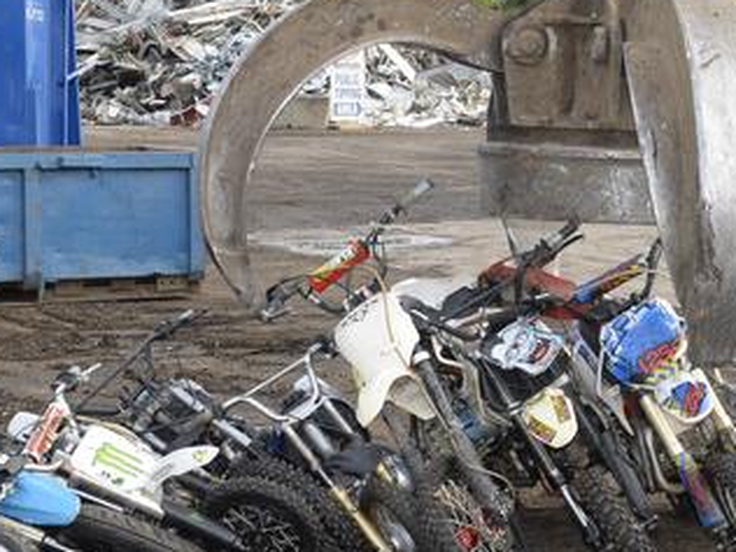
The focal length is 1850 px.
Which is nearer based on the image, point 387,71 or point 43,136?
point 43,136

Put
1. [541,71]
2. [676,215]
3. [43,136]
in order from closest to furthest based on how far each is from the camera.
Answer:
[676,215] < [541,71] < [43,136]

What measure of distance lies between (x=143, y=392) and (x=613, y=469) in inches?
66.0

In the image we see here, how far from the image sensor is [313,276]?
21.3 ft

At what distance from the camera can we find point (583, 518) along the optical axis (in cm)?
603

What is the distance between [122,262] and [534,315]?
7093 mm

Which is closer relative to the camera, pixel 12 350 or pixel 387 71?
pixel 12 350

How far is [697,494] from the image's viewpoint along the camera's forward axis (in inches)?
235

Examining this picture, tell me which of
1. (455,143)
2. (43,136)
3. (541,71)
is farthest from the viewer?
(455,143)

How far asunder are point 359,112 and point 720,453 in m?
31.1

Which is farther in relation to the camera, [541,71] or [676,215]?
[541,71]

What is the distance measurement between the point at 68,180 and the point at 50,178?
0.13 metres

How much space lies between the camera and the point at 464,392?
6267 mm

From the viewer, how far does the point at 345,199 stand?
21.7 meters

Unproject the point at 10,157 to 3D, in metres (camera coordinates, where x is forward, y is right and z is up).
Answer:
(12.63, -2.41, 0.80)

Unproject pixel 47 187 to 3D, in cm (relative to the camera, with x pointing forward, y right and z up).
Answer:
(1281, -219, 61)

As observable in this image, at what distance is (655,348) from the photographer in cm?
597

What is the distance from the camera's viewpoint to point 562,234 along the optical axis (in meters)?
6.33

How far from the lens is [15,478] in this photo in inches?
222

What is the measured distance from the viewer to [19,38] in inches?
606

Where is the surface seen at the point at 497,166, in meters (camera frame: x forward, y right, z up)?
(6.14, 0.43, 0.36)

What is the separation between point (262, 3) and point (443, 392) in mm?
32774

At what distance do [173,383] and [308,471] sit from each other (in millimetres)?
618
